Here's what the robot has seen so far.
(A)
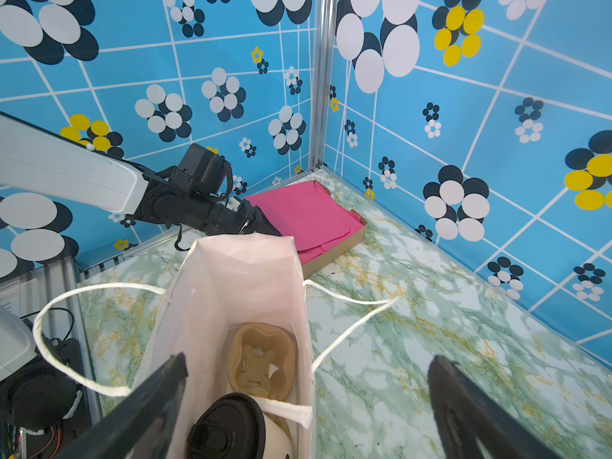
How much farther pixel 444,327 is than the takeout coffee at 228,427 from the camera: 231 mm.
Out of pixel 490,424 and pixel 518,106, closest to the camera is pixel 490,424.
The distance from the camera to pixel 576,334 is 508 mm.
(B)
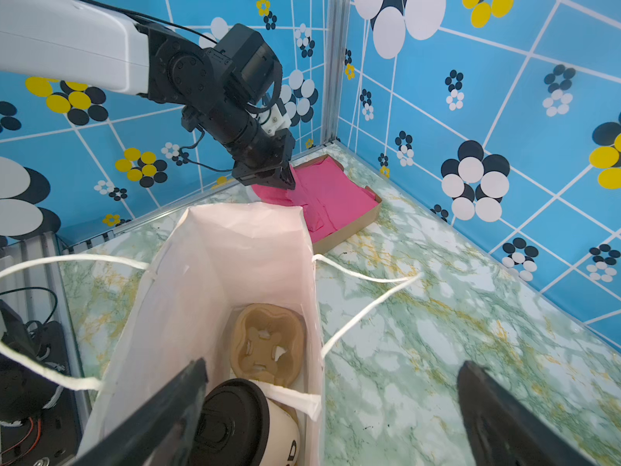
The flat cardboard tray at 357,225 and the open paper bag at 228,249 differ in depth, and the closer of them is the open paper bag.
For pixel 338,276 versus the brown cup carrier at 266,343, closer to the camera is the brown cup carrier at 266,343.
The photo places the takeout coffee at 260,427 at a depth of 258 mm.
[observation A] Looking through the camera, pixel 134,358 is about 454 mm away.
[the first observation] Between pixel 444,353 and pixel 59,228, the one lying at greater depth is pixel 59,228.
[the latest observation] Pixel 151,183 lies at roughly 635 mm from the camera.
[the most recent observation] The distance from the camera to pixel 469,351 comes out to 433 mm.
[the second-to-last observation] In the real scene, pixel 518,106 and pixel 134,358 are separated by 790 mm, point to point.
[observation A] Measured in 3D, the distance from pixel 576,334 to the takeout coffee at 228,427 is 659 mm.
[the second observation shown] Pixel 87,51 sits 223 mm from the camera.
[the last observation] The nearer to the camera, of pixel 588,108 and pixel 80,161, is pixel 588,108.
